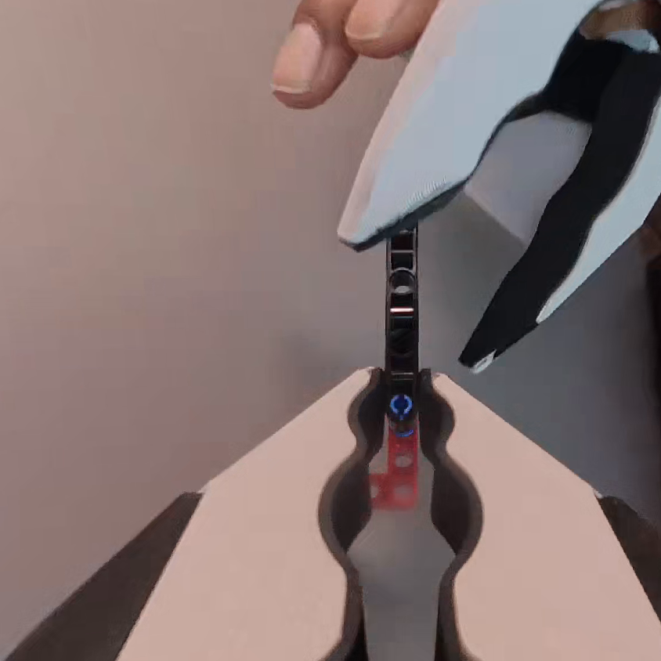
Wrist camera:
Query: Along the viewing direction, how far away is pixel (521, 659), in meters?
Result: Roughly 0.064 meters.
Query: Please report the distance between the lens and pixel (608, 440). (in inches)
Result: About 10.5 inches from the camera.
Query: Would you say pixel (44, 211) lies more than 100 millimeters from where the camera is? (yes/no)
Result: yes
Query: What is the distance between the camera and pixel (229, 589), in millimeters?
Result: Looks like 77 millimeters.
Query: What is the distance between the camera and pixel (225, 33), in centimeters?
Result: 24.8 centimeters, roughly.
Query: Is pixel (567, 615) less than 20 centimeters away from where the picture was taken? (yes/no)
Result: yes
